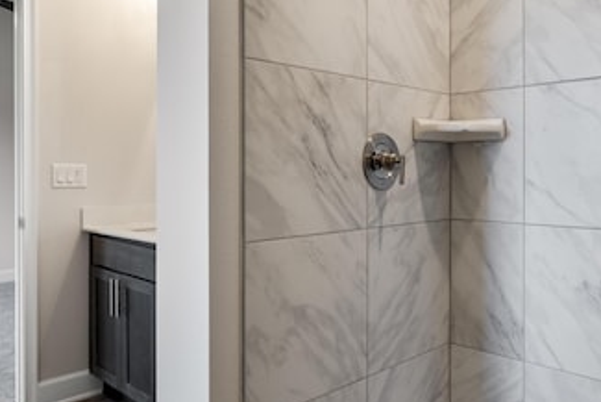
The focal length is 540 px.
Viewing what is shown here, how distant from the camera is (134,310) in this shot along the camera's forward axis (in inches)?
101

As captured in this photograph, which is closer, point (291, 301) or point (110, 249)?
point (291, 301)

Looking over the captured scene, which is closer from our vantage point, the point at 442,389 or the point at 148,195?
the point at 442,389

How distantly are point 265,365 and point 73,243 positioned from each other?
1968 millimetres

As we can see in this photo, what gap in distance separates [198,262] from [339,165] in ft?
1.38

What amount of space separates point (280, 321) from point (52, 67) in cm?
211

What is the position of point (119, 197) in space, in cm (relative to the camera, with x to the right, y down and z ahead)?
(-96, -3, 303)

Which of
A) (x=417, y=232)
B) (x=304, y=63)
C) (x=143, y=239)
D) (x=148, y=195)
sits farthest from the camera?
(x=148, y=195)

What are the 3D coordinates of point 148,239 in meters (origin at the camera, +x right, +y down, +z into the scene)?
(-0.64, 0.16, 2.41)

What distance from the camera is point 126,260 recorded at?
260 cm

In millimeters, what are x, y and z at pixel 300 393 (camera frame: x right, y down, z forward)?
(6, 450, 1305)

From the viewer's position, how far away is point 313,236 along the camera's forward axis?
1309 mm

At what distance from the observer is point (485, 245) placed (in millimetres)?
1594

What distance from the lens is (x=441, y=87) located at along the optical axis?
1.62 metres

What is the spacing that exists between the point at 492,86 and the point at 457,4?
0.29m

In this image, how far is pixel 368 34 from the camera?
4.59 feet

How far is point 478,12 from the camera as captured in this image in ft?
5.13

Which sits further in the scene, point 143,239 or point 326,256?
point 143,239

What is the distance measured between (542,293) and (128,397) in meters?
2.04

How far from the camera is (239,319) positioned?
47.2 inches

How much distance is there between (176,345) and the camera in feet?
4.06

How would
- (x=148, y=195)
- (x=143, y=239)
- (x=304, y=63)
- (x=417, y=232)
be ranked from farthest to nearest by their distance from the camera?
(x=148, y=195)
(x=143, y=239)
(x=417, y=232)
(x=304, y=63)

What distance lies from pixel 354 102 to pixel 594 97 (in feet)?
2.06
